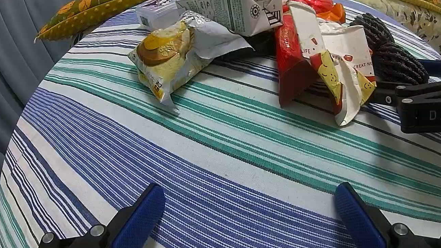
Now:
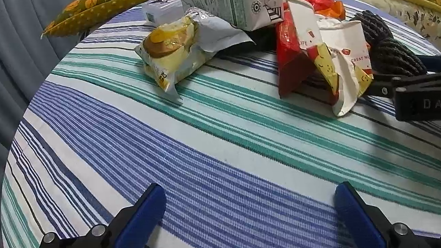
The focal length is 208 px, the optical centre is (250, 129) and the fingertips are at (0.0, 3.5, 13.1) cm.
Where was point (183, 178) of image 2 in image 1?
[181, 194]
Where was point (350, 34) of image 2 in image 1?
[352, 39]
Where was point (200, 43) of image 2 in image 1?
[196, 50]
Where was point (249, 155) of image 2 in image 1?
[250, 169]
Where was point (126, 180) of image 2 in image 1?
[122, 196]
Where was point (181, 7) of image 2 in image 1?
[176, 11]
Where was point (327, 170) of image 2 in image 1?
[330, 182]
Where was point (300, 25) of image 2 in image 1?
[302, 32]
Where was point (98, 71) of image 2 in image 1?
[92, 78]
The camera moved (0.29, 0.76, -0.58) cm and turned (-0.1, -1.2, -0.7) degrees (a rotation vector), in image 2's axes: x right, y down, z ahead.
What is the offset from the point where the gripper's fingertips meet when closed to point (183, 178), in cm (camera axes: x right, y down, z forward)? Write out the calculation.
In image 1: (181, 194)
Lens distortion: too large to triangulate
Depth by eye ≈ 11.9 cm
Right of the camera ≈ -4.1 cm
Down from the camera ≈ 3.0 cm
From the fingertips = (right, down, depth) - fingertips = (-4.1, 3.0, 11.9) - (0.0, 3.5, 13.1) = (-4.1, -0.5, -1.2) cm
Is that point where the fingertips would close? maybe
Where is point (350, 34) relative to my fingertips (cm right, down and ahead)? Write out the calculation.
In image 1: (352, 39)
Lens distortion: too large to triangulate
Depth by eye ≈ 14.2 cm
Right of the camera ≈ 8.2 cm
Down from the camera ≈ -7.7 cm
From the fingertips = (right, down, depth) - fingertips = (8.2, -7.7, 14.2) - (0.0, 3.5, 13.1) = (8.2, -11.2, 1.1) cm
Is that point where the fingertips would close? no
